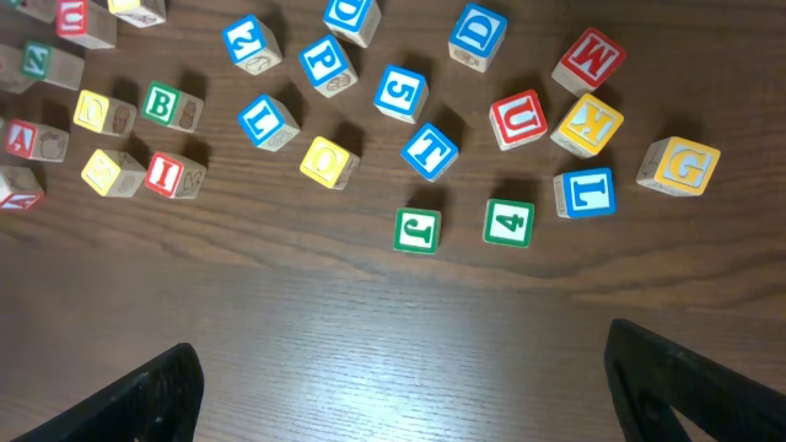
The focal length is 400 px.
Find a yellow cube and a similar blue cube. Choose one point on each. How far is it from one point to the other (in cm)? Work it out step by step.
Yellow cube: at (328, 160), depth ≈ 29.4 cm
Similar blue cube: at (583, 194), depth ≈ 26.2 cm
Offset in the image plane ≈ 17.5 cm
Depth offset = 29.4 - 26.2 = 3.2 cm
Straight-line distance = √(offset in the image plane² + depth offset²) = √(17.5² + 3.2²) = 17.8 cm
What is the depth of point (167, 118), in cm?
31.8
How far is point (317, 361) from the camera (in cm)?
33.2
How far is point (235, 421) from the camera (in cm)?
34.9
